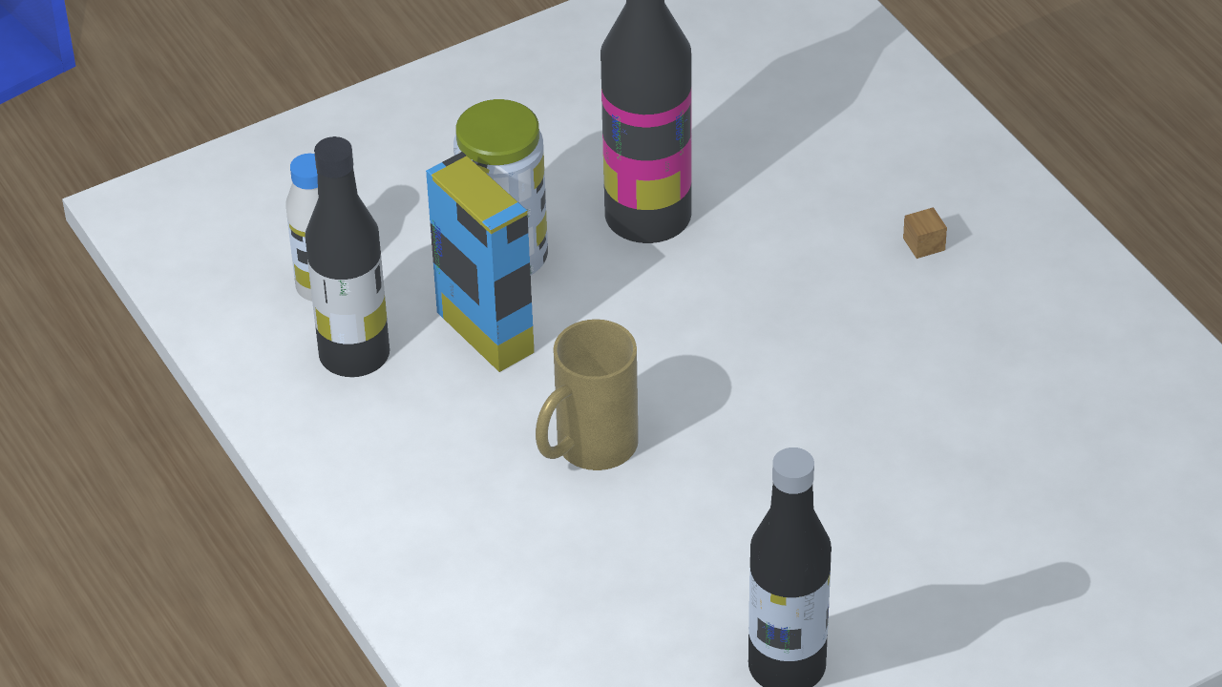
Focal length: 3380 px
Question: Depth to the spot at pixel (1113, 101), please. (in m)
Answer: ~4.11 m

Question: How far off is the bottle at pixel (790, 580) from whoever took this picture? (in m)
Answer: ~2.48 m

Question: Seen from the camera, which is farther off, the spot at pixel (454, 30) or the mug at pixel (592, 397)?
Answer: the spot at pixel (454, 30)

Question: Please report the distance between the lens and the box at pixel (481, 260). (in m)
Answer: ~2.74 m

Question: How far into the scene is the spot at pixel (534, 220), counting from the camera? (in m)
Answer: ~2.85 m

Question: For my depth test, please say which of the spot at pixel (441, 33) and the spot at pixel (537, 113) is the farther object.
Answer: the spot at pixel (441, 33)

